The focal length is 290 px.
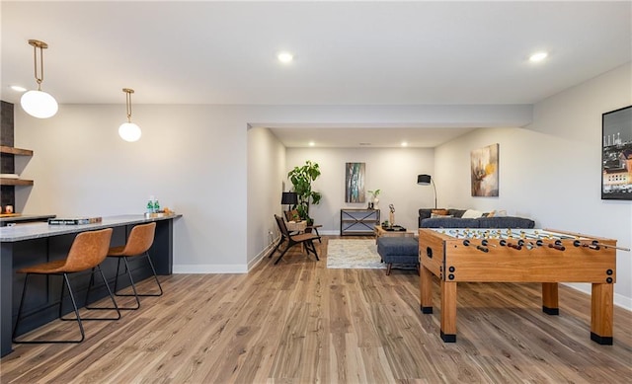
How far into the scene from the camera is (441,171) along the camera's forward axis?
7.97 metres

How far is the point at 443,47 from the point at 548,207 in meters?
2.92

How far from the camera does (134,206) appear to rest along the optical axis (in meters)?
4.39

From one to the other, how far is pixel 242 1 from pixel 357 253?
4.75m

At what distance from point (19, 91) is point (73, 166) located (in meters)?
1.12

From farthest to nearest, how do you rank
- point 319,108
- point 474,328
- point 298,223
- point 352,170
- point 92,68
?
point 352,170, point 298,223, point 319,108, point 92,68, point 474,328

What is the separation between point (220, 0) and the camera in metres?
2.01

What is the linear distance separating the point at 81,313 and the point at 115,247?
0.72m

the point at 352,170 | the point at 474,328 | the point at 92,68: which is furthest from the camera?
the point at 352,170

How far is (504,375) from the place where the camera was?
75.1 inches

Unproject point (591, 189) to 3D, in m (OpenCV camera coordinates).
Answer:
(3.23, -0.03, 3.43)

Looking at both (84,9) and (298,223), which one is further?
(298,223)

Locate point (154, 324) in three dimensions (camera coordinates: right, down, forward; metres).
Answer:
(-1.48, 1.22, 2.68)

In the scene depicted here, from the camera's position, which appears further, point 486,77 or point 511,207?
point 511,207

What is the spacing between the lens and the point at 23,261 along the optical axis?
7.94 ft

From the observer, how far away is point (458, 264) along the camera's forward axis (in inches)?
90.2

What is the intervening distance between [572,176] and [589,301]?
149cm

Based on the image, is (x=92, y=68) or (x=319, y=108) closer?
(x=92, y=68)

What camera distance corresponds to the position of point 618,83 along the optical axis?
3115 mm

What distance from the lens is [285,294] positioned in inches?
137

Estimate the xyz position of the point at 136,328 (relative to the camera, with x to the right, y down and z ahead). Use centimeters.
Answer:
(-159, 121, 260)

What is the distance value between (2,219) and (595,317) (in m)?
6.52

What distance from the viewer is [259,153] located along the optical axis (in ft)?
17.1
